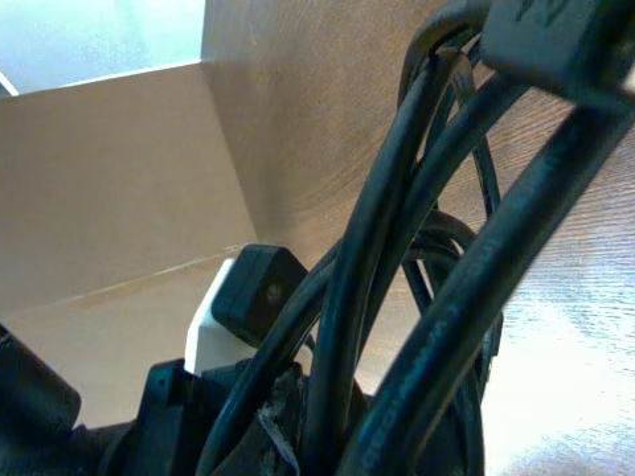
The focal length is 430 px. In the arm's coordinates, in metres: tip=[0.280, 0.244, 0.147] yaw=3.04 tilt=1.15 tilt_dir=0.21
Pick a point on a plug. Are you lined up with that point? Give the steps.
Plug: pixel (606, 52)
Where the gripper would land if lowered vertically: right of the picture
Error right in the picture: about 0.011 m, ignoring height (the point only appears left of the landing spot because of the viewpoint)
Error up in the picture: about 0.071 m
Picture right, in the arm's axes = (cos(yaw), sin(yaw)) = (cos(3.04), sin(3.04)) = (-0.995, 0.101)
Picture up, in the arm's axes = (-sin(yaw), cos(yaw)) = (-0.101, -0.995)
Move = error right * picture right + error up * picture up = 0.011 * (-0.995, 0.101) + 0.071 * (-0.101, -0.995) = (-0.018, -0.070) m
Target = tip + move = (0.280, 0.244) + (-0.018, -0.070) = (0.262, 0.174) m
Length of the move = sqrt((-0.018)^2 + (-0.070)^2) = 0.072 m
Lined up (within 0.02 m)? 0.072 >= 0.02, so no
